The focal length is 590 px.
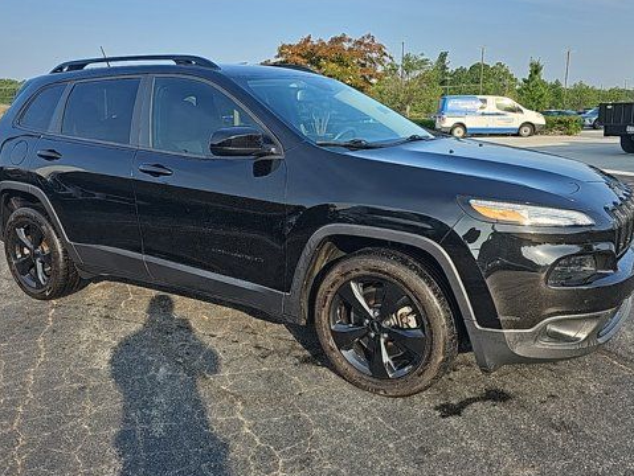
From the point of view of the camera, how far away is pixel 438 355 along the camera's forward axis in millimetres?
2869

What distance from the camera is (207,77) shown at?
143 inches

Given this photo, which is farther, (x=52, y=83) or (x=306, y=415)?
(x=52, y=83)

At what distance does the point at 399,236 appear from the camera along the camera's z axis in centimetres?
285

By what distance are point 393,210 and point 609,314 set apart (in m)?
1.15

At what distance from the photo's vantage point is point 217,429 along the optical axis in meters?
2.81

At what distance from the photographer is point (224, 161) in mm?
3406

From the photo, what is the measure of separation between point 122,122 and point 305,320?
1858 millimetres

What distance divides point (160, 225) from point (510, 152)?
224 centimetres

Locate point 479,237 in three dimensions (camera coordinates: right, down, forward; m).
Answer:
(0.75, 0.00, 2.70)

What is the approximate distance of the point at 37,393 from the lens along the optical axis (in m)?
3.21

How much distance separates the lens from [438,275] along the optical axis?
291 cm

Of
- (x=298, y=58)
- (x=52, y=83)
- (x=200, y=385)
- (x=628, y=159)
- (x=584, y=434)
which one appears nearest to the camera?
(x=584, y=434)

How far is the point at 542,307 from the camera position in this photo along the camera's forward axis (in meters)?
2.68

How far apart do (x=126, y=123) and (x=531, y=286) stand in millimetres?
2757

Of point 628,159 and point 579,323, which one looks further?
point 628,159

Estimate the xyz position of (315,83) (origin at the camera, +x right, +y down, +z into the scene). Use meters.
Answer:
(-0.01, -1.08, 4.11)

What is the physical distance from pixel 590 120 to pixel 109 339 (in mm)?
40408

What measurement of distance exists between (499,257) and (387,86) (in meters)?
38.0

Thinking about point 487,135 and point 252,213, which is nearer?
point 252,213

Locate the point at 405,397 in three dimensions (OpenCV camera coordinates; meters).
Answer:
(0.46, 0.82, 3.03)

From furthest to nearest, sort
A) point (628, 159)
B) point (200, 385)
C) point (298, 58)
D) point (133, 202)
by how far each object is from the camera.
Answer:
point (298, 58) > point (628, 159) > point (133, 202) > point (200, 385)

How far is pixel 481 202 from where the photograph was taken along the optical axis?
272 cm
